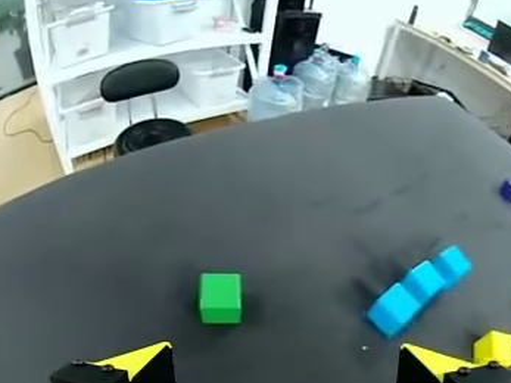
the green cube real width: 0.033 meters
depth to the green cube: 0.225 meters
